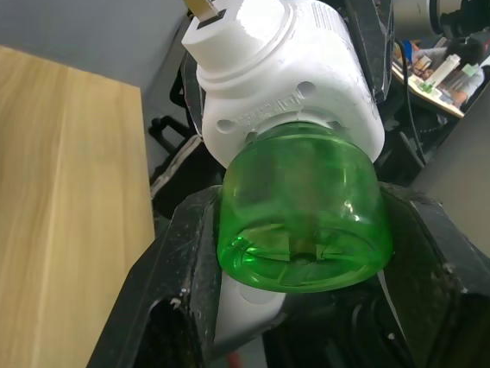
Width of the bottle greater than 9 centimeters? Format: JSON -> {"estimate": false}
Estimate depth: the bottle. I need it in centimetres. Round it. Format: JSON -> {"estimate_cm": 7}
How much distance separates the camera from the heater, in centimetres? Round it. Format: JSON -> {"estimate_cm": 9}
